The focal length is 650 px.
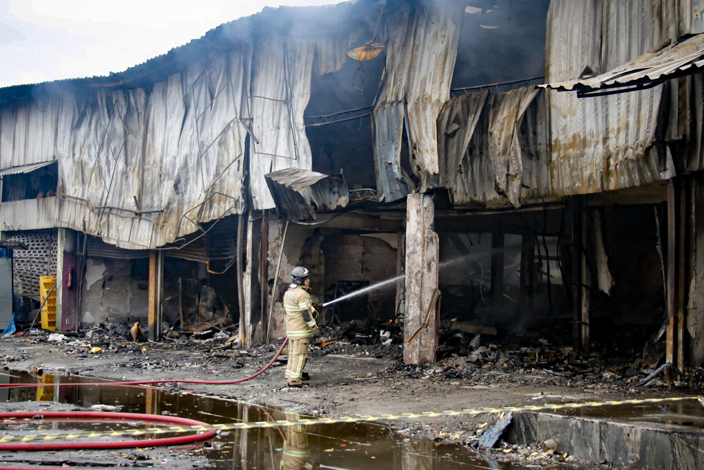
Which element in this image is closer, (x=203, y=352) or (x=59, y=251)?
(x=203, y=352)

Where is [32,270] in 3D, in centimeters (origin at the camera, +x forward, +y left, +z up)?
(1963, 955, -105)

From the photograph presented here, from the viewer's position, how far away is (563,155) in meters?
9.68

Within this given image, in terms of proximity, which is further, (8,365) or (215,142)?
(215,142)

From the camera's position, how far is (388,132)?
11.9m

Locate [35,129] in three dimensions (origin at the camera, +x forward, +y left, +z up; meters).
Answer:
(19.67, 9.49, 3.15)

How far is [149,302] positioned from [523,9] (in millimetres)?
11733

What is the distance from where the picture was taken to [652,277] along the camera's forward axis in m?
14.2

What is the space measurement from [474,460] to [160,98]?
13800 mm

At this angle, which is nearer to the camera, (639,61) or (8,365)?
(639,61)

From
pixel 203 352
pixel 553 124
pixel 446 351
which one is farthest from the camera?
pixel 203 352

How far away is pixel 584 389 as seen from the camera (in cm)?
866

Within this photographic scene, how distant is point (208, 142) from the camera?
15.5m

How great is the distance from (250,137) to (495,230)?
604 cm

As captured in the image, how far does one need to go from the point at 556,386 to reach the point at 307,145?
7.20 metres

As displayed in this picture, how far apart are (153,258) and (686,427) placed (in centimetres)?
1430

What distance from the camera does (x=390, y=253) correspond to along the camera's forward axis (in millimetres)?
17601

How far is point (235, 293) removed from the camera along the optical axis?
17471 mm

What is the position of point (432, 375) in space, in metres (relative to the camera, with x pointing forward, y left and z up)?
(10.35, -1.28, -2.22)

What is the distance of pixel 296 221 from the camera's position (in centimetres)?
1386

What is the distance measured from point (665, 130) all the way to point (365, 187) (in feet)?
25.8

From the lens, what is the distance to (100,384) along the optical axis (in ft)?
33.1

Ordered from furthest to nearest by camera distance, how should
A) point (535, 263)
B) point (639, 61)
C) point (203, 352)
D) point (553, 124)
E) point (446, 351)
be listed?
point (535, 263)
point (203, 352)
point (446, 351)
point (553, 124)
point (639, 61)
